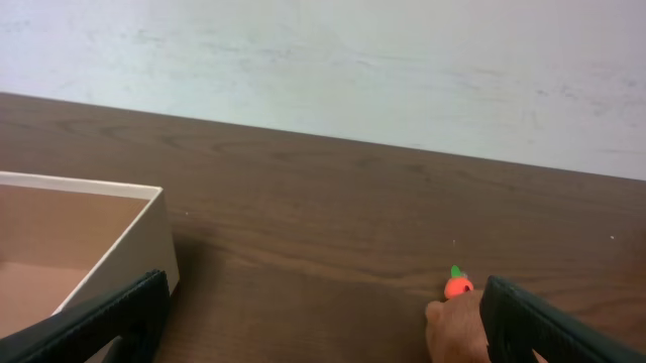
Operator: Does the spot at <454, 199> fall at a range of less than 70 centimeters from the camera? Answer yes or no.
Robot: yes
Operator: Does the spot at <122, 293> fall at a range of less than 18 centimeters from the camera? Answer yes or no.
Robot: yes
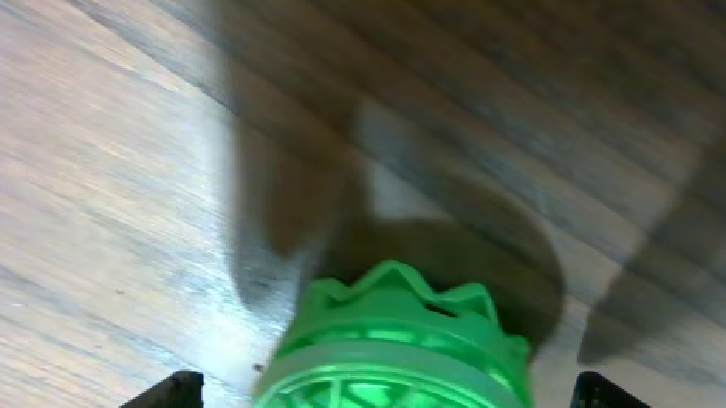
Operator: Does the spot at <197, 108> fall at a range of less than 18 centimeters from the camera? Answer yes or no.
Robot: yes
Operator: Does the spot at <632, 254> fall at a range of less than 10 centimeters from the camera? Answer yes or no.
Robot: yes
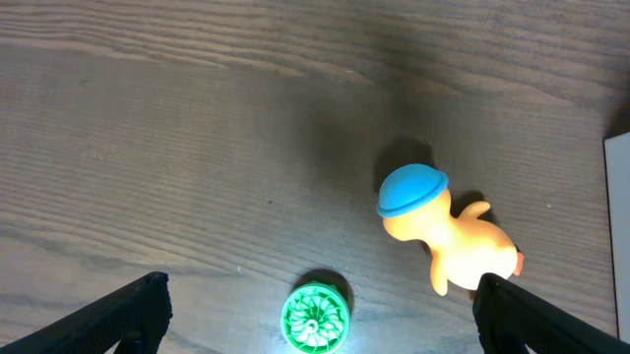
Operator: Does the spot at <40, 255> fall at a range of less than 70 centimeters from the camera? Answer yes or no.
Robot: yes
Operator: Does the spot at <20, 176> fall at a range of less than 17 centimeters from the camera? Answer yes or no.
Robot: no
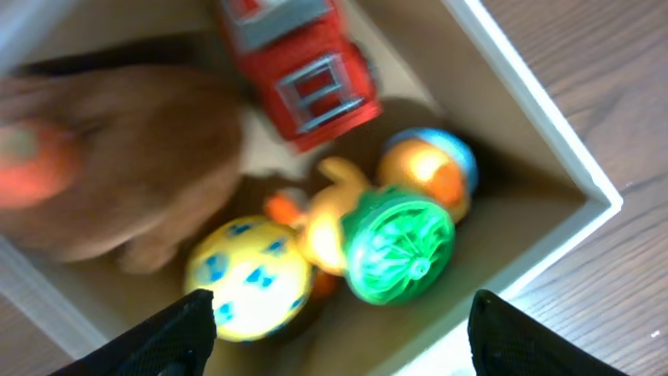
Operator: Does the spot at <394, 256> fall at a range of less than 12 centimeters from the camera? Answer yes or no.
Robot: no
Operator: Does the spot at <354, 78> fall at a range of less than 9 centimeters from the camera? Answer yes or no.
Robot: no
